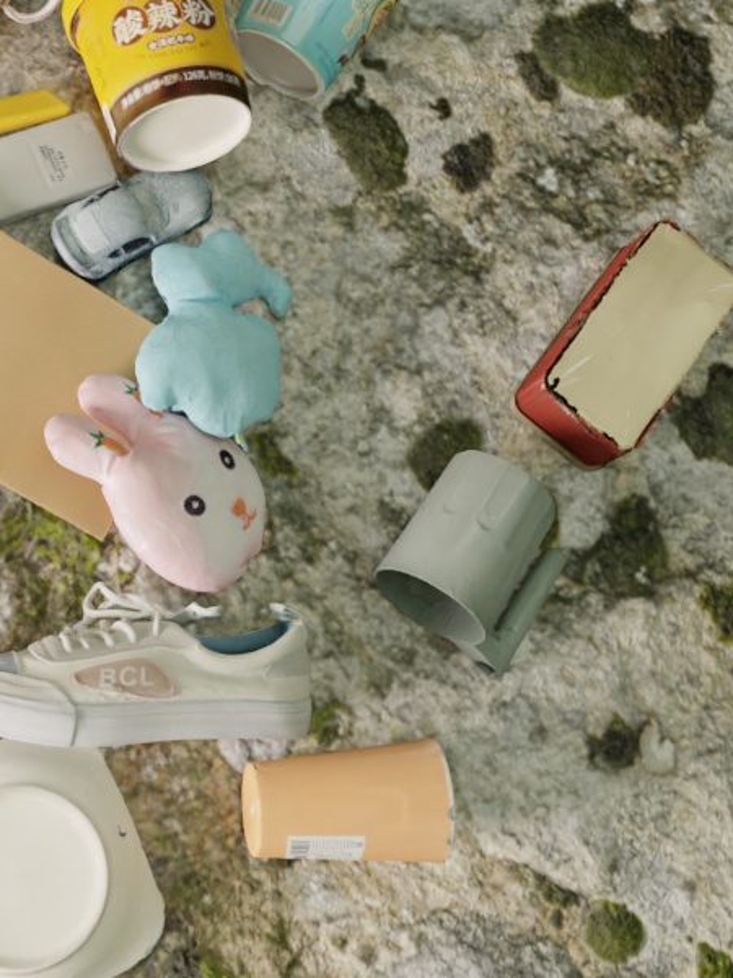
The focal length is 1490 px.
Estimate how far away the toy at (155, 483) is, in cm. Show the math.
Edges: (78, 386), (252, 560)
Actual span ~ 15.8 cm
Apparent span = sqrt((252 - 78)**2 + (560 - 386)**2) = 246 px
Depth = focal length * actual span / apparent span = 1490 * 15.8 / 246 = 95.7 cm
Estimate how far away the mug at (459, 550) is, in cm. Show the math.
Edges: (533, 476), (431, 633)
Actual span ~ 12.5 cm
Apparent span = sqrt((533 - 431)**2 + (633 - 476)**2) = 187 px
Depth = focal length * actual span / apparent span = 1490 * 12.5 / 187 = 99.6 cm
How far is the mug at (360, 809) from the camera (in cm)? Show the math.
Edges: (240, 801), (454, 801)
Actual span ~ 13.5 cm
Apparent span = 454 - 240 = 214 px
Depth = focal length * actual span / apparent span = 1490 * 13.5 / 214 = 94.0 cm
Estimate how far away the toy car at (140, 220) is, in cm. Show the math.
Edges: (58, 256), (208, 181)
Actual span ~ 11.4 cm
Apparent span = sqrt((208 - 58)**2 + (256 - 181)**2) = 168 px
Depth = focal length * actual span / apparent span = 1490 * 11.4 / 168 = 101.1 cm
